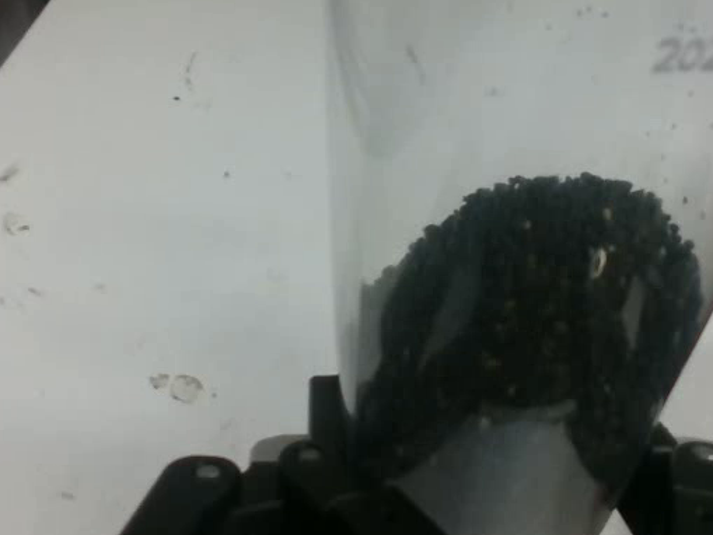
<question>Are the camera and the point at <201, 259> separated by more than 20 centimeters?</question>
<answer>Yes.</answer>
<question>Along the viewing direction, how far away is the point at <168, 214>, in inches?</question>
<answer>Around 15.1 inches.</answer>
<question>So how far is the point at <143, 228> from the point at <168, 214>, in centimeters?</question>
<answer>Around 1.4 centimeters.</answer>
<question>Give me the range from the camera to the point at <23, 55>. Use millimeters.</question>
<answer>Around 476 millimeters.</answer>
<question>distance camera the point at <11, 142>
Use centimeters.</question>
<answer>Around 42.1 centimeters.</answer>
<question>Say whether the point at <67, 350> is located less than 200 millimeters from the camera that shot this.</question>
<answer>No.</answer>
